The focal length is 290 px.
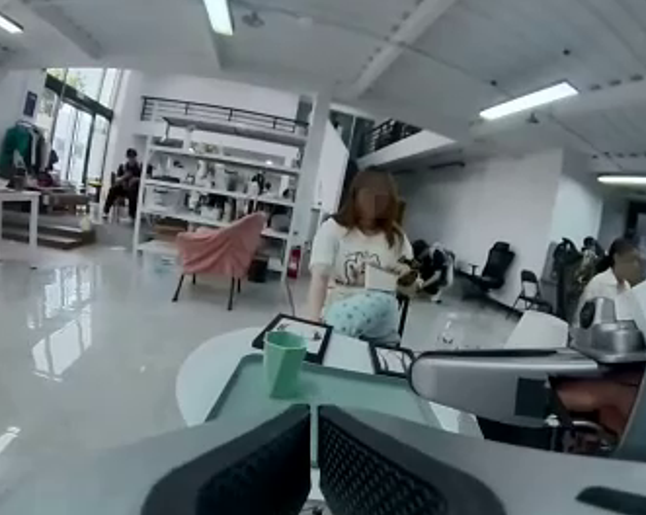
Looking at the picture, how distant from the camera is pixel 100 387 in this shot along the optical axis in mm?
1138

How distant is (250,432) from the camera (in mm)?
83

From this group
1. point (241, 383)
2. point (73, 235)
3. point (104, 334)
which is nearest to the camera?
point (241, 383)

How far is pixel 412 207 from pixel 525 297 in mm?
3195

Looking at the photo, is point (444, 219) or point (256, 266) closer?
point (256, 266)

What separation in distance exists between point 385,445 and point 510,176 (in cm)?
573.1

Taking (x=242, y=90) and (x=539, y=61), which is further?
(x=242, y=90)

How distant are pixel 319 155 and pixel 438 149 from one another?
92.81 inches

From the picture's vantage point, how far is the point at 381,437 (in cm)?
8.2

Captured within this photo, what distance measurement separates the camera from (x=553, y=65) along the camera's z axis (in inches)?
84.98

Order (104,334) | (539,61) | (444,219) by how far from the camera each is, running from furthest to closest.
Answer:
(444,219) > (539,61) > (104,334)

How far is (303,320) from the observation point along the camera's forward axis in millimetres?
763

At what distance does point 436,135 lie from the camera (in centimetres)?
466.4

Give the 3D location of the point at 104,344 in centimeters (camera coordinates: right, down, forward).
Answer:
(-130.3, 51.9, 147.4)

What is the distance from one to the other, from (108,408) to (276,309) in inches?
68.34

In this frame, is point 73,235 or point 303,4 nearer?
point 303,4

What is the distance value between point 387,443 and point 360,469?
12mm

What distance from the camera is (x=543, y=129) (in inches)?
139.62

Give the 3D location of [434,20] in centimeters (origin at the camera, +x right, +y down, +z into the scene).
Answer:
(93.4, -196.7, 199.7)

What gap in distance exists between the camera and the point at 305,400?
1.455 feet

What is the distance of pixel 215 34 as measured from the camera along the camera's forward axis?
2747mm

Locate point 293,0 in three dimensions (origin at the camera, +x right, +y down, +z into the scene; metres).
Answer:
(-0.247, -2.347, 2.196)

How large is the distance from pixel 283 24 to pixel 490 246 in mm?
4615
